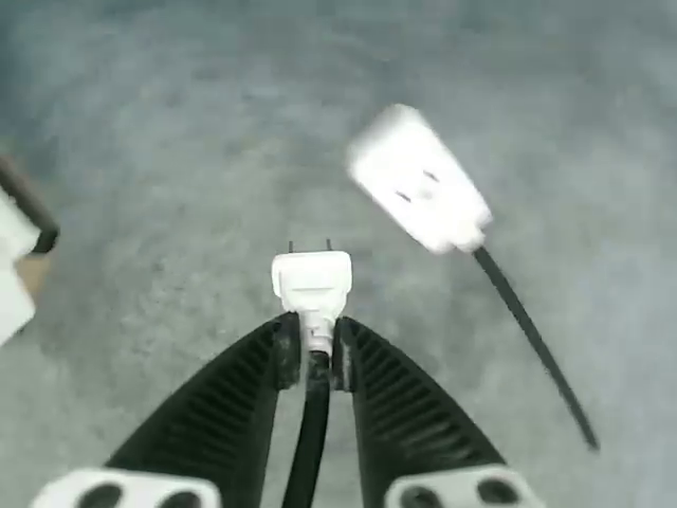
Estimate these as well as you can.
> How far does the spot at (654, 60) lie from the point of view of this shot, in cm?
16.8 centimetres.
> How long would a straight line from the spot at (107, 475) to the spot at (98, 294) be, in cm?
17.4 centimetres.
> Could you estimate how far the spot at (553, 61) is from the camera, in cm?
17.1 centimetres.
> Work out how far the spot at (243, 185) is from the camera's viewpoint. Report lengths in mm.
197 millimetres.
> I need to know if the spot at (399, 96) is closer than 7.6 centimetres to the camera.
Nope.
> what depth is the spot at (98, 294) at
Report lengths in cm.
22.6 centimetres.
